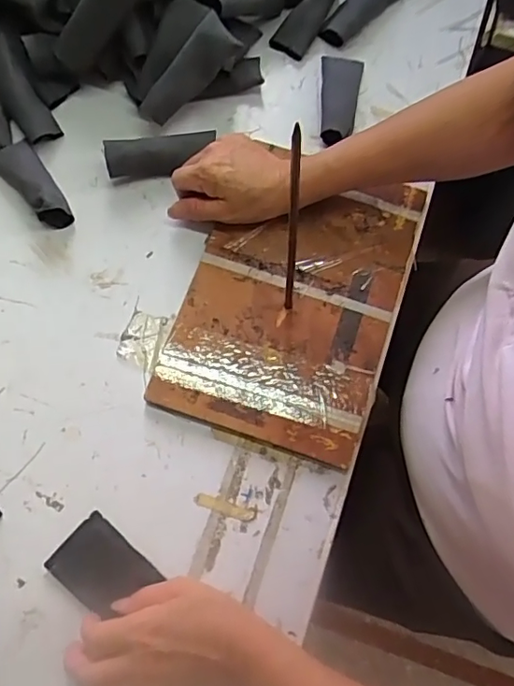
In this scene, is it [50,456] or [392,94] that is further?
[392,94]

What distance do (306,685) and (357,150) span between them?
40.2cm

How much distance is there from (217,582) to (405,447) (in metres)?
0.19

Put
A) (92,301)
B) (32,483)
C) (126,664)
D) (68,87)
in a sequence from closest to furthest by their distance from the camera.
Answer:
(126,664) < (32,483) < (92,301) < (68,87)

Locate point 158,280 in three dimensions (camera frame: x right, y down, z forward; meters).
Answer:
(-0.091, -0.057, 0.503)

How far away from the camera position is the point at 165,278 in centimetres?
50.3

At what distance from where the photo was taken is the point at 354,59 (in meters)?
0.57

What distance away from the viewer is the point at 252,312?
0.48 metres

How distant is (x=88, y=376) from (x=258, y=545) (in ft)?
0.67

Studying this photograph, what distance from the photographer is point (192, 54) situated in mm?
499

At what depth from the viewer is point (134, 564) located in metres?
0.43

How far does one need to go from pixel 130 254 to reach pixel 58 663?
339 mm

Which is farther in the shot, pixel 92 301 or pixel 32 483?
pixel 92 301

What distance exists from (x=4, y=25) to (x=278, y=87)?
285mm

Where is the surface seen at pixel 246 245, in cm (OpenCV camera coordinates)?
(-1.0, -8.9, 50.0)

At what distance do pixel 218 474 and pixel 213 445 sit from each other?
2.4 centimetres

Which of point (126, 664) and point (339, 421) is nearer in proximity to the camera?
point (126, 664)

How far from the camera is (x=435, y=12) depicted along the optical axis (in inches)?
23.31

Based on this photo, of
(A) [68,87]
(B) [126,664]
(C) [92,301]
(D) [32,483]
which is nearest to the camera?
(B) [126,664]

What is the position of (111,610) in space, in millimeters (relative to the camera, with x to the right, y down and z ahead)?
(-109, 202, 412)

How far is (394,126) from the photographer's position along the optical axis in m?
0.45

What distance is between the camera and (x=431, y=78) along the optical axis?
57.1 cm

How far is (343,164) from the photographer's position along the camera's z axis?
0.46 meters
